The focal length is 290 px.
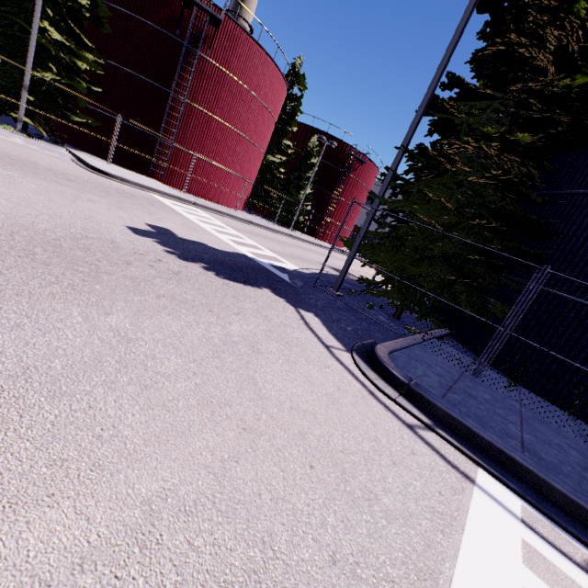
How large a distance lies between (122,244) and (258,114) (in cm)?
2351

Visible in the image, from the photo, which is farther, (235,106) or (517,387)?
(235,106)

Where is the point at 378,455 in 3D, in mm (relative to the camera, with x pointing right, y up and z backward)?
(990, -1879, -3426)

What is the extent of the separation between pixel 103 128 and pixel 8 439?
25.2 m

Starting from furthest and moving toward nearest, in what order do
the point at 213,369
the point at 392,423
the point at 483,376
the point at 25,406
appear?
the point at 483,376 → the point at 392,423 → the point at 213,369 → the point at 25,406

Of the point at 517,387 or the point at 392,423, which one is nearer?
the point at 392,423

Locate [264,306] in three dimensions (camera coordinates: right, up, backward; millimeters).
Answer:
(-667, -277, -6562)

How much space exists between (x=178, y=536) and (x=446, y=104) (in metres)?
11.9

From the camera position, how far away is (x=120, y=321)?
12.5ft

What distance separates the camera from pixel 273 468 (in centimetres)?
265

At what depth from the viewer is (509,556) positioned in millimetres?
2828

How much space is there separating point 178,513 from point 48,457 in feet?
3.15

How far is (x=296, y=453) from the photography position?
293 centimetres

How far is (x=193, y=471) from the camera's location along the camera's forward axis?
91.0 inches

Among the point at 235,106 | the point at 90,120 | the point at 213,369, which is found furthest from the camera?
the point at 235,106

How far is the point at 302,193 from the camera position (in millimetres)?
34031

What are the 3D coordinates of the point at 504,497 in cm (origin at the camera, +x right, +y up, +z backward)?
(263, -254, -367)

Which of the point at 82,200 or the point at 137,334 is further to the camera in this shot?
the point at 82,200

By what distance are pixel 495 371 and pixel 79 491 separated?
36.2 feet

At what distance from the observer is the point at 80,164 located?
1448cm

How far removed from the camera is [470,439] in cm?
448

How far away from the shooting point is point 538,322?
9.09 m

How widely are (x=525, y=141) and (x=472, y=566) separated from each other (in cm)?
884
